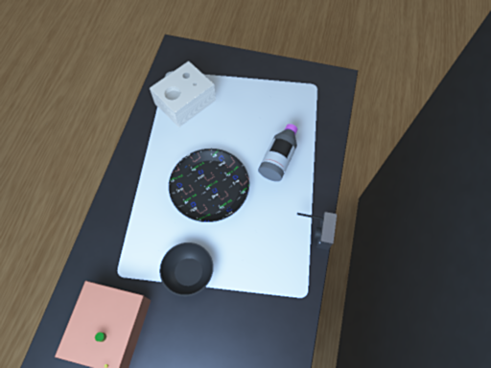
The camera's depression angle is 66°.
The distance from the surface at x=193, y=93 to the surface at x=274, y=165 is 269mm.
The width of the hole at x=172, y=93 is 39mm.
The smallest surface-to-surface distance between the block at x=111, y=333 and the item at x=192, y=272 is 40mm.
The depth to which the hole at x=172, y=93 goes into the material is 15mm.
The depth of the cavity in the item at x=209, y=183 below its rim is 15mm.
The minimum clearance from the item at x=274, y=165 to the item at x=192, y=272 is 217mm.
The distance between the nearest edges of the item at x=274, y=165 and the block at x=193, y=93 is 192mm.
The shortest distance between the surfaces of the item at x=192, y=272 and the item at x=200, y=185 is 56mm.
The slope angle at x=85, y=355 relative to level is 0°.
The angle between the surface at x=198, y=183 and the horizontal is 0°.
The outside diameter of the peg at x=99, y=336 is 16mm.
